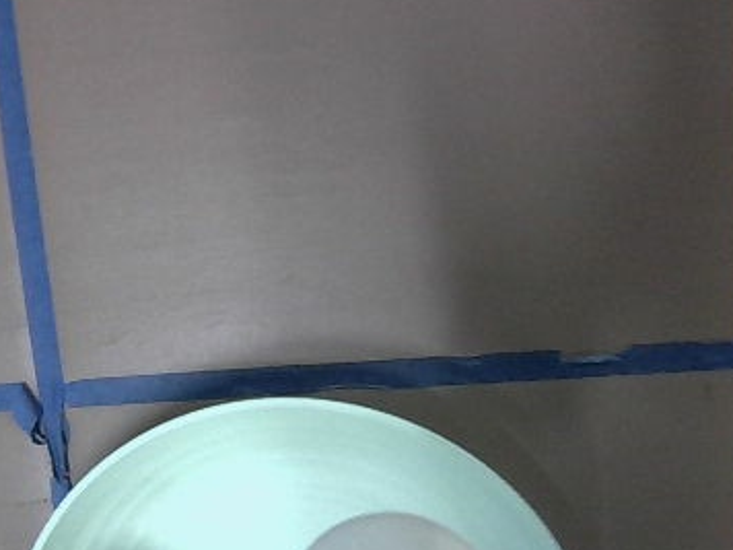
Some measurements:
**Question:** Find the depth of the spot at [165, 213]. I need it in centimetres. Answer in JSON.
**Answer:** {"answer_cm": 32.0}

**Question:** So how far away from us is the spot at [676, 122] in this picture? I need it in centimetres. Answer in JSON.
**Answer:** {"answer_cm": 30.7}

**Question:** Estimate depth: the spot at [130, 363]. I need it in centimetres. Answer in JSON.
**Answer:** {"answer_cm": 32.7}

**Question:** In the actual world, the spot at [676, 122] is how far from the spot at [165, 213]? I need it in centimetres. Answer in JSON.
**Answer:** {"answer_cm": 16.7}

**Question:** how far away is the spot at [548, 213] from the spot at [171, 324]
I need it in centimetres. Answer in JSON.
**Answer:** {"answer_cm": 13.1}

